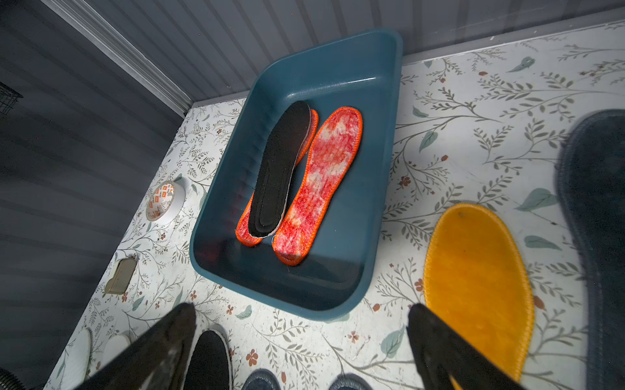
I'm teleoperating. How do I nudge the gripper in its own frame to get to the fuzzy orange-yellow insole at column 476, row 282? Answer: Move the gripper 16.0 cm right, 7.3 cm down and 8.5 cm forward.
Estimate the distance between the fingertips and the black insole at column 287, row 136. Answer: Estimated at 30.9 cm.
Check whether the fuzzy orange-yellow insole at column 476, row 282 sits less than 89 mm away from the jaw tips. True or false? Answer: False
